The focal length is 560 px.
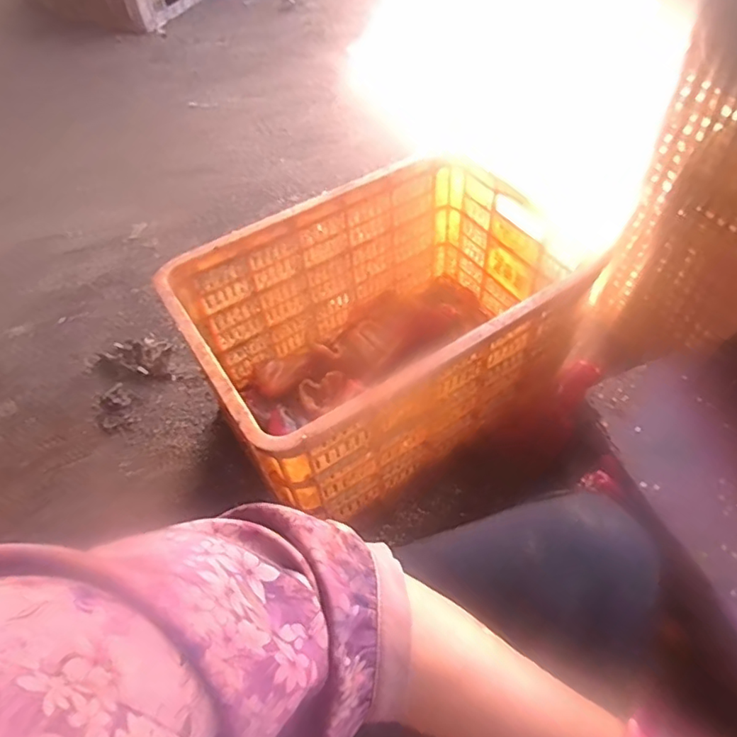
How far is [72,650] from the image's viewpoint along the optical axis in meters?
0.176

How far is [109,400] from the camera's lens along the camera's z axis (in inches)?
38.84

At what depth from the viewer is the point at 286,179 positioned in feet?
4.446

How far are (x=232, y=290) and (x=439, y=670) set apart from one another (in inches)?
25.31

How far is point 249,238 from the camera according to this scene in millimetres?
792

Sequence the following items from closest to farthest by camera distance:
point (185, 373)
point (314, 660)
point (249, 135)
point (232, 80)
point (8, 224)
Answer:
1. point (314, 660)
2. point (185, 373)
3. point (8, 224)
4. point (249, 135)
5. point (232, 80)

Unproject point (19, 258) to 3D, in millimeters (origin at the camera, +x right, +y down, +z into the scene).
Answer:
(-740, -234, 1210)

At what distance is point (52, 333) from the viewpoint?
1.086m

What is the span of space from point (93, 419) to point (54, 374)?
0.139 meters

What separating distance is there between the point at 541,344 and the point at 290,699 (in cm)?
64.2

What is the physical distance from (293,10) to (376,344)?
1.712 metres

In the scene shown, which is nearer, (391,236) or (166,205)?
(391,236)

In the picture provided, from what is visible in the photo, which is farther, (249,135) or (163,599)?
(249,135)

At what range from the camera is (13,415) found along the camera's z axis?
3.233 ft

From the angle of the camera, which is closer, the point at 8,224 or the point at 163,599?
the point at 163,599

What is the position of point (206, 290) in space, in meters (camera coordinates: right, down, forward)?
(-0.231, -0.111, 0.808)

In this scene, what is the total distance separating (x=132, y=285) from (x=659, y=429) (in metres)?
1.058

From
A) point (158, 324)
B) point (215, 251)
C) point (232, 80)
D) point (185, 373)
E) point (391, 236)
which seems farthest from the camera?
point (232, 80)

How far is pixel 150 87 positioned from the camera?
1646mm

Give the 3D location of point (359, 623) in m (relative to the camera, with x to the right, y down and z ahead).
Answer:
(-0.005, 0.139, 0.302)

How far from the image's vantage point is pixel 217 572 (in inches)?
10.07

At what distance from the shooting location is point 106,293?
3.847 ft

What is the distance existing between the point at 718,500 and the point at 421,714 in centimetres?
30.7
